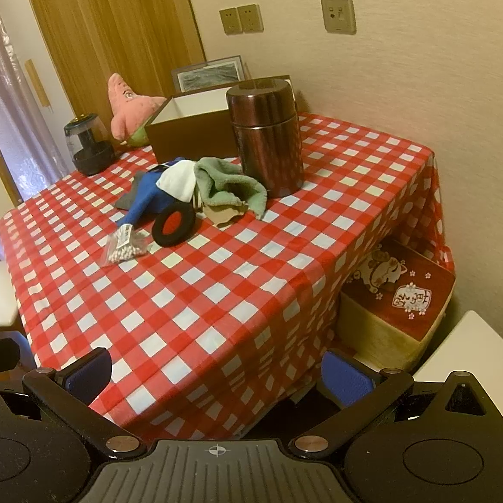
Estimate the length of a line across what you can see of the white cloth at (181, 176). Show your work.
True span ≈ 7.4 cm
Edges: (171, 195), (191, 160)
Span in the image = √((191 − 171)² + (195 − 160)²) = 40 px
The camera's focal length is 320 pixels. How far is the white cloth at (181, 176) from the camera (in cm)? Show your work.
Distance = focal length × true span / span in the image = 320 × 7.4 / 40 = 59.2 cm
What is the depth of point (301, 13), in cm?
58.3
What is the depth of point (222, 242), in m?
0.502
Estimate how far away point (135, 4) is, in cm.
71.3
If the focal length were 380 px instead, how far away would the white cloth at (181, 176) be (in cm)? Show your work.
Distance = focal length × true span / span in the image = 380 × 7.4 / 40 = 70.3 cm
